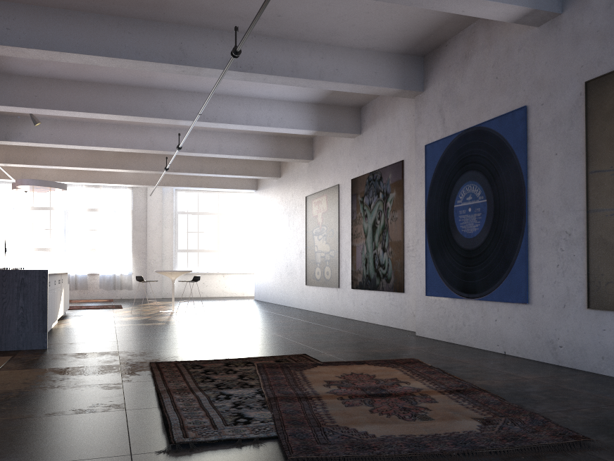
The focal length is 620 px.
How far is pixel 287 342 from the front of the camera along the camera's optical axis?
8.19m

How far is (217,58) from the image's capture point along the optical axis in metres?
8.01

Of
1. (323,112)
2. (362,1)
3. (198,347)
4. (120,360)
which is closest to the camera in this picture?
(120,360)

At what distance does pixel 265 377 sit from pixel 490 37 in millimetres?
4749

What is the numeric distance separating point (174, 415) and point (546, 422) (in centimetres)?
228

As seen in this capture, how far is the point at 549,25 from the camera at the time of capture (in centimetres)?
628

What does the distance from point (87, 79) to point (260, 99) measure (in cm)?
280

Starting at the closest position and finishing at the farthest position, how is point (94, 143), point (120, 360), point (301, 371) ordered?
point (301, 371) < point (120, 360) < point (94, 143)

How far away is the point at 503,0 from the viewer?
232 inches

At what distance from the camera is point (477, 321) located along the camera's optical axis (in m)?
7.37

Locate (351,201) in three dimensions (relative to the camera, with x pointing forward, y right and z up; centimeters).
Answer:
(1204, 87, 56)

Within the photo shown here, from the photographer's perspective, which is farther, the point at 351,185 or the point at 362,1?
the point at 351,185

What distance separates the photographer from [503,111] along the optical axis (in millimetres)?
7004

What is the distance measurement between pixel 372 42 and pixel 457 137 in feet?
5.69

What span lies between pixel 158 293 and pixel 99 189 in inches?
155

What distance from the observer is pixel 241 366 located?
19.7 feet

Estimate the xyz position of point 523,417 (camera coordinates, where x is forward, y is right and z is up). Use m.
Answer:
(3.70, 1.33, -1.14)

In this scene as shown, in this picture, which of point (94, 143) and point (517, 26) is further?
point (94, 143)

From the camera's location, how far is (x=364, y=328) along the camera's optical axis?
10.1 meters

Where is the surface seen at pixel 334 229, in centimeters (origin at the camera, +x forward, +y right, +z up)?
(1297, 57, 2)

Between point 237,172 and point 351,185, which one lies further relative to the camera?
point 237,172

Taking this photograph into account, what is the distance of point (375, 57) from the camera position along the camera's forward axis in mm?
8660

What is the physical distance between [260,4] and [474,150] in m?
3.03
